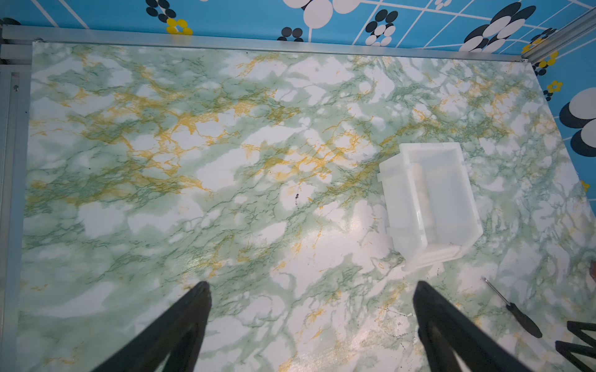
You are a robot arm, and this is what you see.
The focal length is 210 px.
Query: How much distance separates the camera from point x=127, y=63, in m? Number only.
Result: 0.302
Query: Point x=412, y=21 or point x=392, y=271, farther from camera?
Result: point x=412, y=21
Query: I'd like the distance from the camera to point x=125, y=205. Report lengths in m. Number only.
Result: 0.264
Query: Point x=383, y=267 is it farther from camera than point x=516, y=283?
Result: nope
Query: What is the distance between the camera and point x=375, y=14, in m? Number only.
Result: 0.413
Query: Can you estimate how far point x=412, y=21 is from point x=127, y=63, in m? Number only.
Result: 0.534
